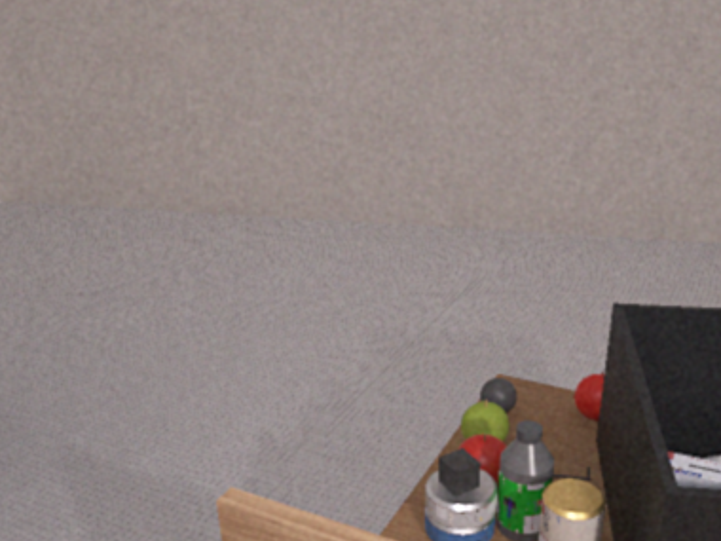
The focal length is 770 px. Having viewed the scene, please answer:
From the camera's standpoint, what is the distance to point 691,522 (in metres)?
0.651

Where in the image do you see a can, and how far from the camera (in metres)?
(570,538), 0.777 metres

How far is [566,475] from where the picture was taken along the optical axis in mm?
1013

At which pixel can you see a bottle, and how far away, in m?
[524, 483], 0.869 m

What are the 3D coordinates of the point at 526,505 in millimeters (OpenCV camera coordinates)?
(195, 276, 881)

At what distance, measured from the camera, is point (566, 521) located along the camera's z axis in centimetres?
77.1

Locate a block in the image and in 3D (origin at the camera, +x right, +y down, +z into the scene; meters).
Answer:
(460, 471), at (0.115, 0.232, 0.869)

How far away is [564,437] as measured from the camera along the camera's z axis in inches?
43.34

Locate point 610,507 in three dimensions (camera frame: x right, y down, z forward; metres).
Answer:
(0.313, 0.297, 0.933)

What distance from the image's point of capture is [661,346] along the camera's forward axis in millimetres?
1006

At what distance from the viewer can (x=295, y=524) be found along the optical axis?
59.9 centimetres

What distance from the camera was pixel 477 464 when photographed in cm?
88.0

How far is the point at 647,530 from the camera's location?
27.91 inches
